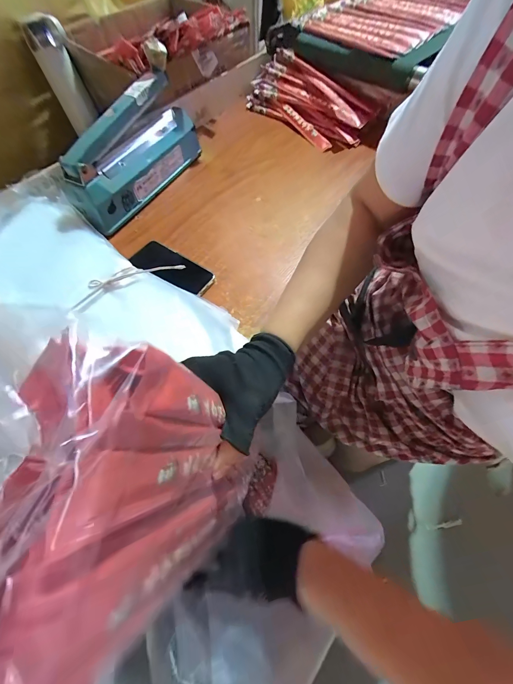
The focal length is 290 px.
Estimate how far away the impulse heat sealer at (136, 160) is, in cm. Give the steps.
Opposite edges: (74, 205), (181, 109)
Real size ≈ 27.1 cm
Size in pixels = √((181 - 74)² + (205 - 109)²) = 144 px
Distance = focal length · real size / size in pixels = 290 · 27.1 / 144 = 54.6 cm
